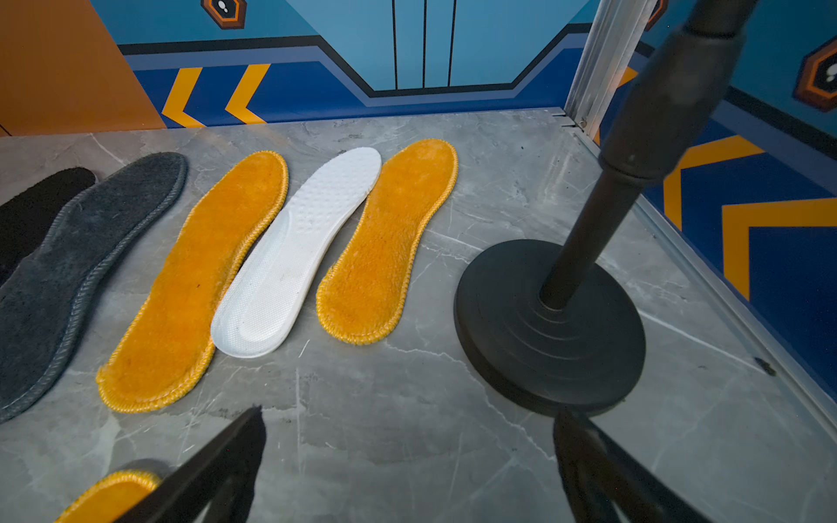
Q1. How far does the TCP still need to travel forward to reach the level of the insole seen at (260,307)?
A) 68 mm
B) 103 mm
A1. B) 103 mm

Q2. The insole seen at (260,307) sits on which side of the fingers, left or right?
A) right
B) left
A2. B) left

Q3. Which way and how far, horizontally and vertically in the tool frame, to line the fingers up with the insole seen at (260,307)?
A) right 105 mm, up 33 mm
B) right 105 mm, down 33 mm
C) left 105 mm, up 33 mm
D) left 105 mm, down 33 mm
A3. D) left 105 mm, down 33 mm

